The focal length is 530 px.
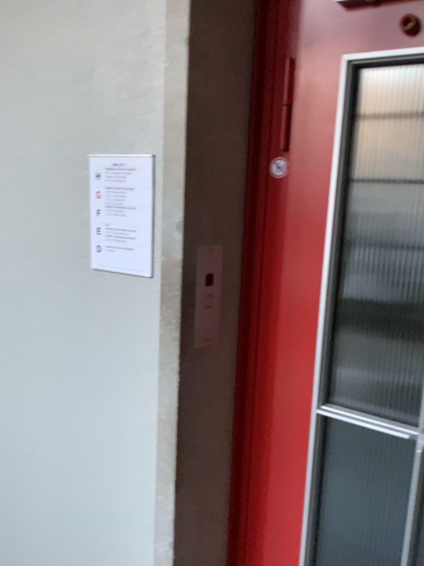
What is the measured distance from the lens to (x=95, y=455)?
1564mm

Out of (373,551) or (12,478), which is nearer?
(12,478)

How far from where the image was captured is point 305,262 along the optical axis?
1.39m

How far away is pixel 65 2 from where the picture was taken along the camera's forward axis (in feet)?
4.58

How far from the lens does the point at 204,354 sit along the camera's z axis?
4.47 feet

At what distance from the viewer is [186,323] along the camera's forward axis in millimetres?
1309

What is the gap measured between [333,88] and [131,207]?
57 cm

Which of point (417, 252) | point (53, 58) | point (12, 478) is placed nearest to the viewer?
point (53, 58)

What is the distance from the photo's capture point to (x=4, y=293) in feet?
5.59

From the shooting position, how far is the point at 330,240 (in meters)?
1.35

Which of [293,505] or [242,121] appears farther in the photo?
[293,505]

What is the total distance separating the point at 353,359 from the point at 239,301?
101 inches

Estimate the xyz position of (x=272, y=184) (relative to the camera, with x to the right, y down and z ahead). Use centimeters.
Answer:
(16, -26, 139)

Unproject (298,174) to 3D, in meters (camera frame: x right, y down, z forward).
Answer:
(0.22, -0.28, 1.38)

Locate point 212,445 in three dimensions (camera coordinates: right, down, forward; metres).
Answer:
(0.00, 0.44, 1.44)

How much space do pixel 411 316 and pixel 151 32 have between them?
2948mm

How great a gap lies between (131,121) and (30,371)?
86 centimetres

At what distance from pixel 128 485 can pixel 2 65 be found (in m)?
1.28

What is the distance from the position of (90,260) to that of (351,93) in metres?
0.80

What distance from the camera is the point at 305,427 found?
1.45 m

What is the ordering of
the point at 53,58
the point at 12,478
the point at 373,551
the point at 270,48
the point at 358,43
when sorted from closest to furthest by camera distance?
the point at 358,43, the point at 270,48, the point at 53,58, the point at 12,478, the point at 373,551

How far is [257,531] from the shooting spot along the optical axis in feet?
5.21
